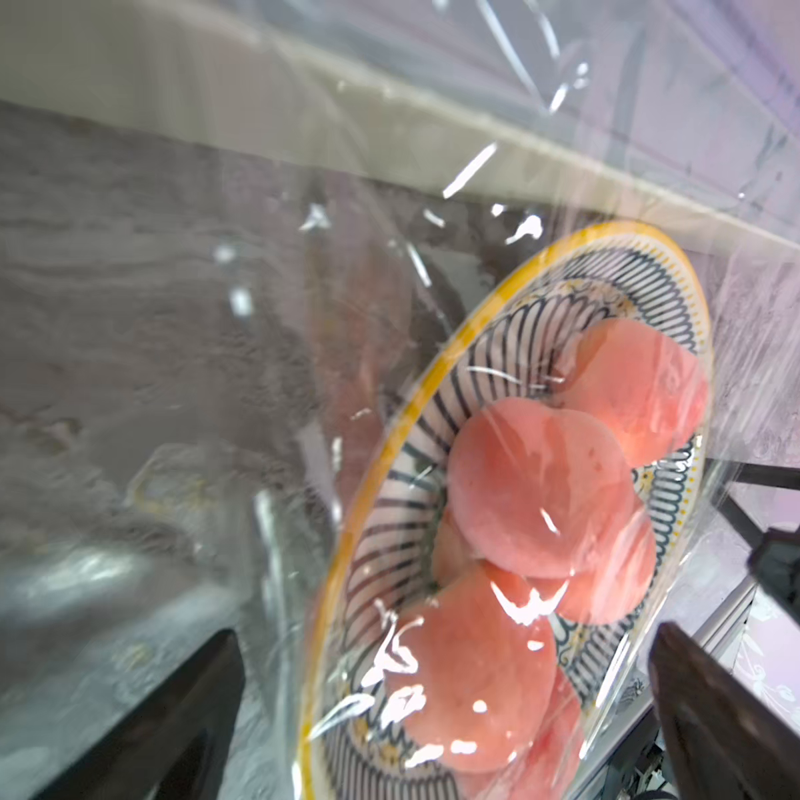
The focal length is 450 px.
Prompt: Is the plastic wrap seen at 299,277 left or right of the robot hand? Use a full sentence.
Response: The plastic wrap seen at 299,277 is positioned to the gripper's left.

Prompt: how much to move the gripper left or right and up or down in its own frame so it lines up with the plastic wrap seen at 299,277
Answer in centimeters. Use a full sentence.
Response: In the gripper frame, pointing the fingers straight at the plastic wrap seen at 299,277 calls for a shift of 3.5cm left and 6.3cm up.

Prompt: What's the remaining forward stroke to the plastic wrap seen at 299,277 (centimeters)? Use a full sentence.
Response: The forward offset of the plastic wrap seen at 299,277 from the gripper's fingertips along the approach axis is 4.3cm.

